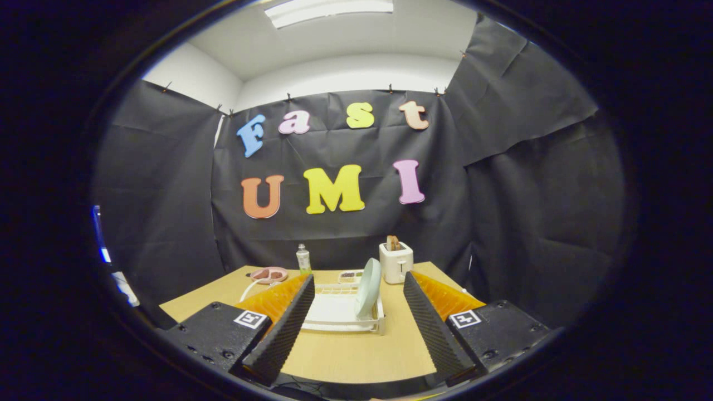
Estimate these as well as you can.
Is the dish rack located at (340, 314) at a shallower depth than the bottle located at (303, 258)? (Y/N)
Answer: Y.
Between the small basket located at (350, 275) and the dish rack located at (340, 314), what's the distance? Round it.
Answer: 14 in.
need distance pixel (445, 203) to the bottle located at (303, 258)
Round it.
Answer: 37 in.
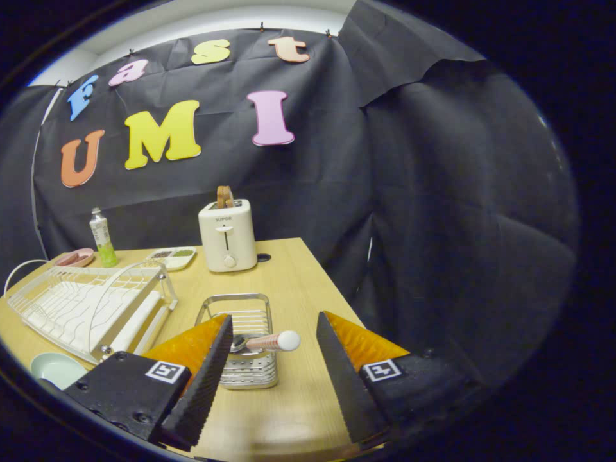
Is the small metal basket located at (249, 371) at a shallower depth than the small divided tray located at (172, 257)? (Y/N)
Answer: Y.
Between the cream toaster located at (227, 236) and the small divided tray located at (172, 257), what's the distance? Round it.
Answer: 10 in.
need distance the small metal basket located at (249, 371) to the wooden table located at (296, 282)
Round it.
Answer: 11 in.
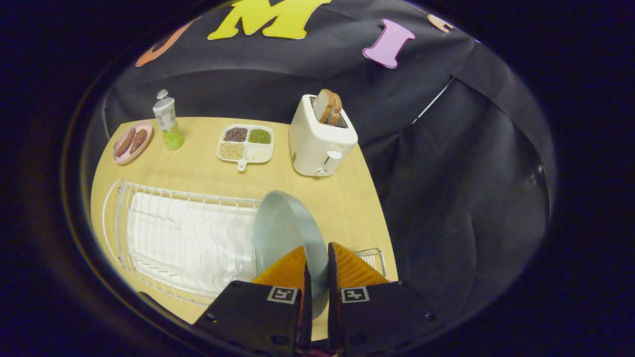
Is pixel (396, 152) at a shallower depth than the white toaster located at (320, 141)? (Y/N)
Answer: N.
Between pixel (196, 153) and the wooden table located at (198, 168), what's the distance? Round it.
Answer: 3 in.
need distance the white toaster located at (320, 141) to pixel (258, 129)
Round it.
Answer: 10 in.
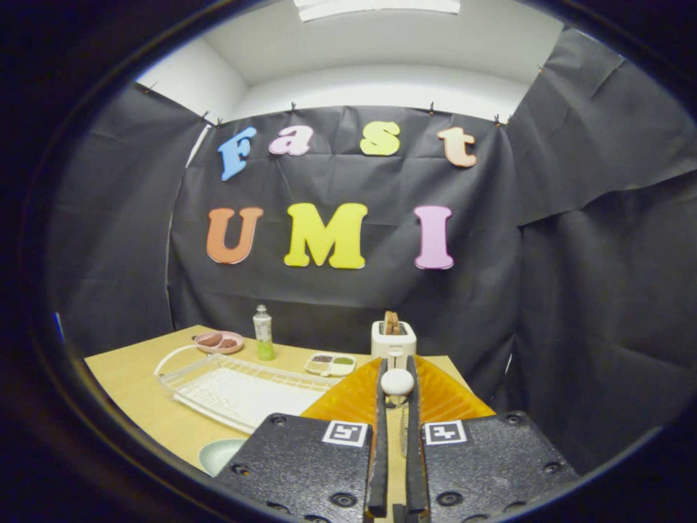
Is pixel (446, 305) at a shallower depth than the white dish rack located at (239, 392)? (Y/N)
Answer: N.
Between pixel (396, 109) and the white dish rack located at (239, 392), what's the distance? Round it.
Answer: 61 in.
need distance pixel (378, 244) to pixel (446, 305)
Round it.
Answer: 17 in.
